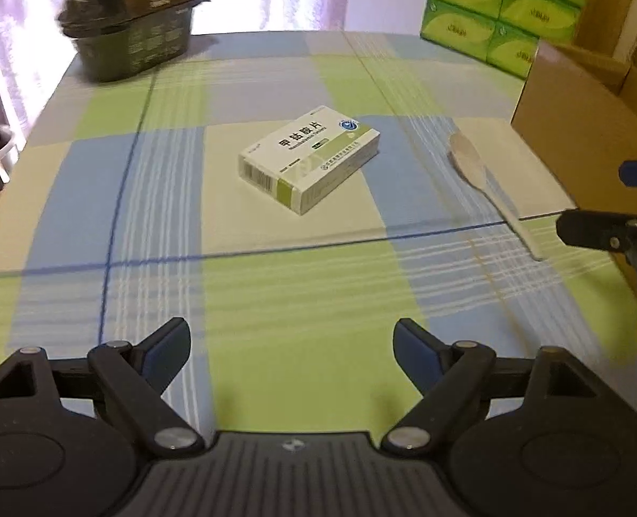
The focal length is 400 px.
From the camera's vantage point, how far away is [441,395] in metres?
0.078

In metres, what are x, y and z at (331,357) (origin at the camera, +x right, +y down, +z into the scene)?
(0.008, 0.061, 0.241)

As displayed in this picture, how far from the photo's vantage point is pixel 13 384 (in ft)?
0.233

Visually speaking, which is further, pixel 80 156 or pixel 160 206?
pixel 80 156

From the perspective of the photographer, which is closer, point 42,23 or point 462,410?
point 462,410

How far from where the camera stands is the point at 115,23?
1.155ft

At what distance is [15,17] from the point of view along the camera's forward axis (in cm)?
88.3

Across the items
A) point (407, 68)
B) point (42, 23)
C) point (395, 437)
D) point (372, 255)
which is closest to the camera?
point (395, 437)

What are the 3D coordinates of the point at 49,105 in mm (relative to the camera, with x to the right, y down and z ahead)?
(-328, -182, 380)

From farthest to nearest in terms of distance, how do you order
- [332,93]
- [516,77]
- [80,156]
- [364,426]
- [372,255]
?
1. [516,77]
2. [332,93]
3. [80,156]
4. [372,255]
5. [364,426]

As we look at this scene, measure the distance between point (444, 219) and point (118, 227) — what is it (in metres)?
0.269

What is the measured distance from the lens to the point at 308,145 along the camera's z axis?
333 mm

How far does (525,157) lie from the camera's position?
1.354 ft

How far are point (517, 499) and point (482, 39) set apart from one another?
69.5 cm

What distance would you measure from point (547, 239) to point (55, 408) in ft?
1.245

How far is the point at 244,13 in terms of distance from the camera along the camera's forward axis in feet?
4.034

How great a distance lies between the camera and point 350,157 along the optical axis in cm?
33.3

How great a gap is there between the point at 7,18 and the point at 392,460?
159.6 cm

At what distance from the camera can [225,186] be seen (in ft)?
1.071

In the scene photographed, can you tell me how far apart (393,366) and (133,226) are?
0.711 ft

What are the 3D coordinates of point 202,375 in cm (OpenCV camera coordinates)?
(-6.8, 7.1, 22.3)

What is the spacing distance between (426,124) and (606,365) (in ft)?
1.037

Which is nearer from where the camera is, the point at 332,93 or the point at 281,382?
the point at 281,382
